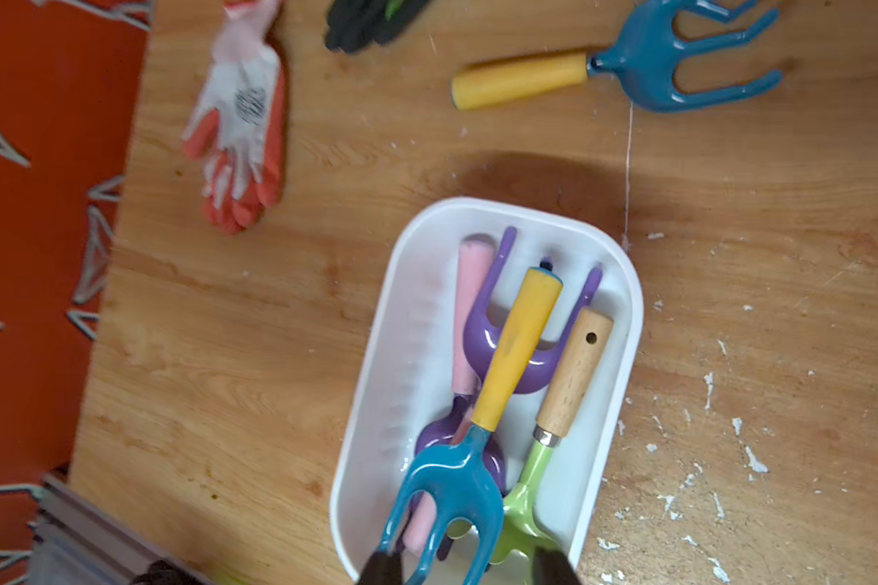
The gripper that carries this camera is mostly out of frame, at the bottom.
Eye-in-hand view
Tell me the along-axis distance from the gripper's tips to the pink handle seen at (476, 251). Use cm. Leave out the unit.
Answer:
26.3
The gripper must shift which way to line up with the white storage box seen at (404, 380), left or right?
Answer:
left
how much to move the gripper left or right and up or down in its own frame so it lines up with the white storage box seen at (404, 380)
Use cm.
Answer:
5.9 left; 11.8 down
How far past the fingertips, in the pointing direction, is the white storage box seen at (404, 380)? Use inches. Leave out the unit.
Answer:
9.3
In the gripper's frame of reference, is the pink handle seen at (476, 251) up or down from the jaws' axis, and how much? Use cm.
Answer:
3.3 down
